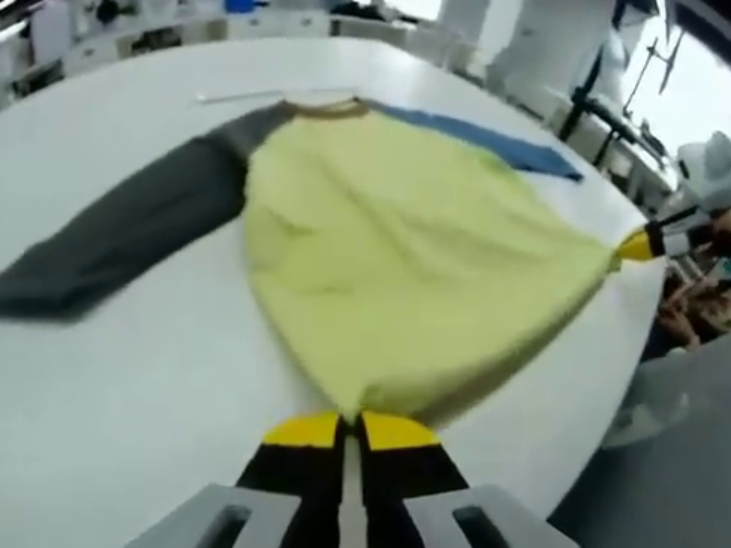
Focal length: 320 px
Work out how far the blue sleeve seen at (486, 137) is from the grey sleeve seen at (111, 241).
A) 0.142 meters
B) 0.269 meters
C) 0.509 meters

C) 0.509 meters

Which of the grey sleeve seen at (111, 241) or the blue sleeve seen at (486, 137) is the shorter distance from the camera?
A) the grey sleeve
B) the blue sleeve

A) the grey sleeve

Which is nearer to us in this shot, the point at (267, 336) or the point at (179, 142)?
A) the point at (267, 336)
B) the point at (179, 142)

A) the point at (267, 336)

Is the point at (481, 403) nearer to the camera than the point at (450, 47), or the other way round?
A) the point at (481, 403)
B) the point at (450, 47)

A) the point at (481, 403)

